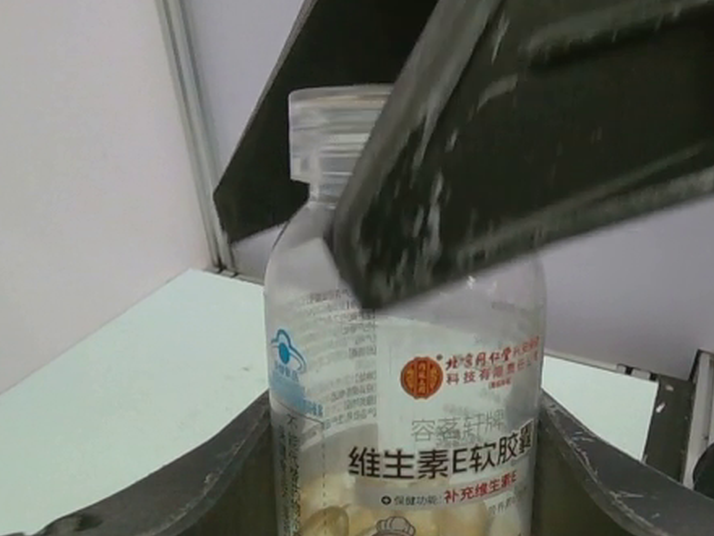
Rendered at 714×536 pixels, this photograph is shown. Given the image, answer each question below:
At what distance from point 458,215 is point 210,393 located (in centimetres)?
70.3

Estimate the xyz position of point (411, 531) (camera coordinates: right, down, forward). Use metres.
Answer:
(0.009, 0.045, 0.104)

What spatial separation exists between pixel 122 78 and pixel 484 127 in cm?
84.4

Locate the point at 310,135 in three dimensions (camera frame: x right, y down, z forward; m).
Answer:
(-0.007, -0.022, 0.108)

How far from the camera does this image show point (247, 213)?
0.540ft

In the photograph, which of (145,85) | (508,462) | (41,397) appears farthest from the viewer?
(145,85)

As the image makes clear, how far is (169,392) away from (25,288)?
206mm

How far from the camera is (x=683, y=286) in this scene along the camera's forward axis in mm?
715

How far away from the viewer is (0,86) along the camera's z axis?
0.714m

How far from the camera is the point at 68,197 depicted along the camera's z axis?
80.5cm

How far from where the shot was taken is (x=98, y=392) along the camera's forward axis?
0.761 metres

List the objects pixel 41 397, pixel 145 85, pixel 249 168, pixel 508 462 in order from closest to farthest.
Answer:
pixel 508 462, pixel 249 168, pixel 41 397, pixel 145 85

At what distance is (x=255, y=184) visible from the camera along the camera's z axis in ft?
0.540

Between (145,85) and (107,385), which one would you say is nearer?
(107,385)

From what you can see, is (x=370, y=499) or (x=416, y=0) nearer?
(x=370, y=499)

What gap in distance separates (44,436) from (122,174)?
0.345 m

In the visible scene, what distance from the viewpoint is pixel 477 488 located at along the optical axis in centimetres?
10.4

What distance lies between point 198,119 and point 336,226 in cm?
89.9

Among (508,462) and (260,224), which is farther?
(260,224)

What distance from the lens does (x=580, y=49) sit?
0.285ft

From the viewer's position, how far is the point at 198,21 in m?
0.881

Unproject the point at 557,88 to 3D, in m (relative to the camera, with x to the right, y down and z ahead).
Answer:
(0.028, -0.025, 0.087)

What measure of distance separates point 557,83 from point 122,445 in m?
0.687
